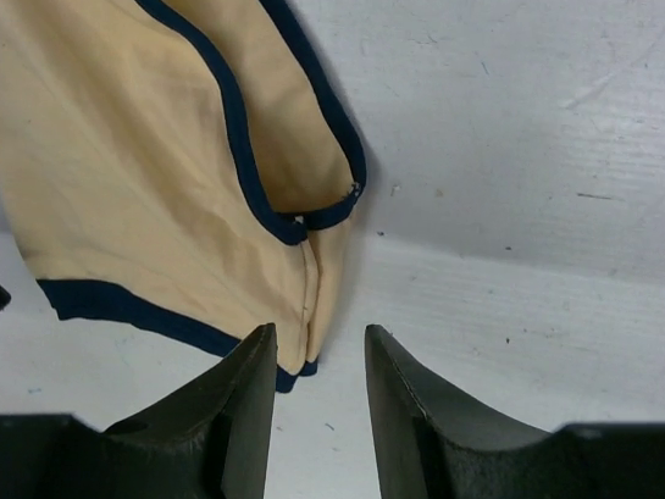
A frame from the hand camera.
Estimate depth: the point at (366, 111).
Approx. 159 mm
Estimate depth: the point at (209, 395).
Approx. 90 mm
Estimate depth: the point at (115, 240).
Approx. 210 mm
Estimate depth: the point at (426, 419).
Approx. 75 mm
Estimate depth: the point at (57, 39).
Approx. 167 mm
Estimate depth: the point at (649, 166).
Approx. 143 mm
